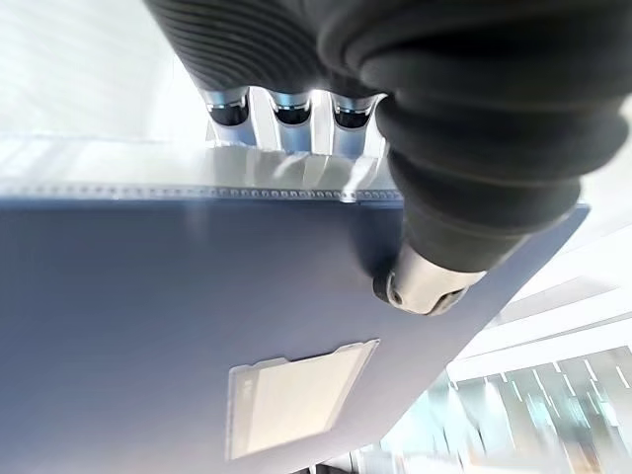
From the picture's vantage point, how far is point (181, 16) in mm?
74

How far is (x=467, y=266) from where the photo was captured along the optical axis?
8.3 centimetres

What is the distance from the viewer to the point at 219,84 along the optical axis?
0.102 m

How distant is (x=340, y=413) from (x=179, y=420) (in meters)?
0.110

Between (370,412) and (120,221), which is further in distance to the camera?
(370,412)

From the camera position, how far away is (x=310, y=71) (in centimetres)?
8.9

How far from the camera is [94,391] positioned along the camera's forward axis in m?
0.111

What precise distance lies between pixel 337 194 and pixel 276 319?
0.057 m

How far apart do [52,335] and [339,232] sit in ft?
0.294

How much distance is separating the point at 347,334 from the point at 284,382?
45 millimetres

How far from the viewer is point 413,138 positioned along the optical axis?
0.213ft

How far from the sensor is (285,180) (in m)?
0.095

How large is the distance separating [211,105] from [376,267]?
0.292 feet

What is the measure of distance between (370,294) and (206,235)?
7.3 centimetres

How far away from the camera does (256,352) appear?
13.4cm

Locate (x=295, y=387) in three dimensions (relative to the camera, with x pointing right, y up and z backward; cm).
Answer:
(-1.5, -7.3, -17.0)

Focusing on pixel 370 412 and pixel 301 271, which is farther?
pixel 370 412

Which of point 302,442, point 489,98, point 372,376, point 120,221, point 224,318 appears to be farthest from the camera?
point 302,442

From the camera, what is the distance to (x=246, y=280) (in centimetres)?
10.7

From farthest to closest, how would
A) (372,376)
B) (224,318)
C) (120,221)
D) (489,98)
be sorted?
(372,376)
(224,318)
(120,221)
(489,98)

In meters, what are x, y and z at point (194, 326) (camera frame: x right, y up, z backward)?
(-0.046, -0.025, -0.110)

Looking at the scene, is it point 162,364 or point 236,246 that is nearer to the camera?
point 236,246

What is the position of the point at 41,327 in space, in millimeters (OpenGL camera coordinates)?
(-78, -20, -86)
